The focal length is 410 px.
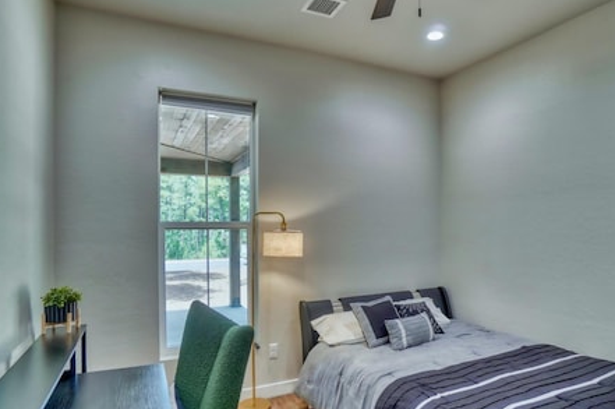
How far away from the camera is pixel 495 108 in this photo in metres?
3.63

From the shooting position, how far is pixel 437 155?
4247mm

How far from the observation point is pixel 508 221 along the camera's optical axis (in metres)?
3.45

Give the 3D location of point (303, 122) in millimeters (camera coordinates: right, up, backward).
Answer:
(-23, 709, -3642)

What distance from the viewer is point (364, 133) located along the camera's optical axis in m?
3.90

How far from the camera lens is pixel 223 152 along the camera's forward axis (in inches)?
139

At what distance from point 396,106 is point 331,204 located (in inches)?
48.6

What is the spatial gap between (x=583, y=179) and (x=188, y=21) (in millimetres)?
3145

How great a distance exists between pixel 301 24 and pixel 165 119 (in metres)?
1.29

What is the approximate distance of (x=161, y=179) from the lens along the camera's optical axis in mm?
3326

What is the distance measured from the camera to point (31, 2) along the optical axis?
7.69ft

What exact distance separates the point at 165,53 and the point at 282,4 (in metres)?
0.98

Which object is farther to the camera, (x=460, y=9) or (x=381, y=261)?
(x=381, y=261)

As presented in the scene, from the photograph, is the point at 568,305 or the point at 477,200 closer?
the point at 568,305

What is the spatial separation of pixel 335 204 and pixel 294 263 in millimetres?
645

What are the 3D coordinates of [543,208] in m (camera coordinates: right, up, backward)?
(1.90, -0.04, -3.16)

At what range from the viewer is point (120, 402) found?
162cm

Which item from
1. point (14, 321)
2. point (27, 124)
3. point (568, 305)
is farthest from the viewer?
point (568, 305)

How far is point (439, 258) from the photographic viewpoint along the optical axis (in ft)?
13.7

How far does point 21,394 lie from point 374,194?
120 inches

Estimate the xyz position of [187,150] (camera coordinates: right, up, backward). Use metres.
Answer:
(-0.95, 0.43, -3.43)

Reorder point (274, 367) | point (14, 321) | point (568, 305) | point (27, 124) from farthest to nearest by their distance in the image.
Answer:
point (274, 367) > point (568, 305) > point (27, 124) > point (14, 321)
